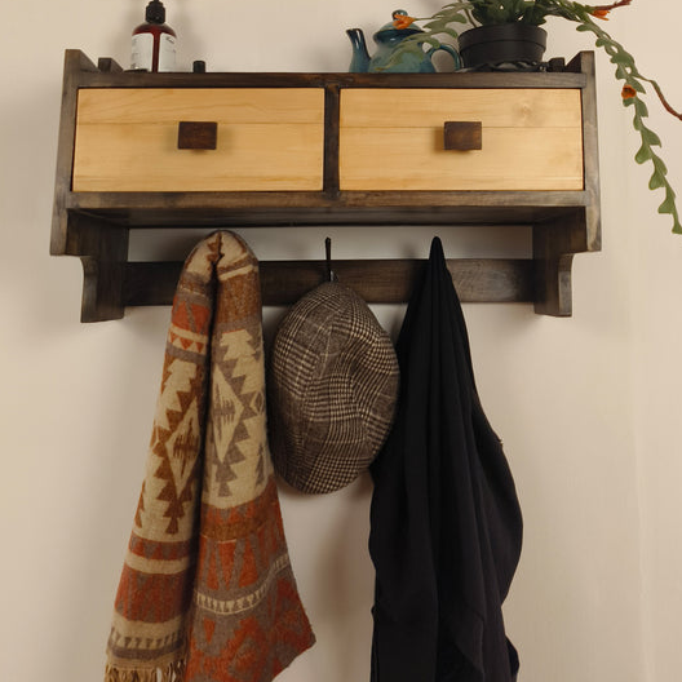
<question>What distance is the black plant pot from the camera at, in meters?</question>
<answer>1.031 meters</answer>
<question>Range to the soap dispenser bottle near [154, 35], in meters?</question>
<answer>1.084 meters</answer>
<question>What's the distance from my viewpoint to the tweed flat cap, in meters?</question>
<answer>1.023 meters</answer>
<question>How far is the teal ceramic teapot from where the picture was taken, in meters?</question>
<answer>1.089 meters</answer>
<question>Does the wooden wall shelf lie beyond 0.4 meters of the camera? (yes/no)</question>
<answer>yes</answer>
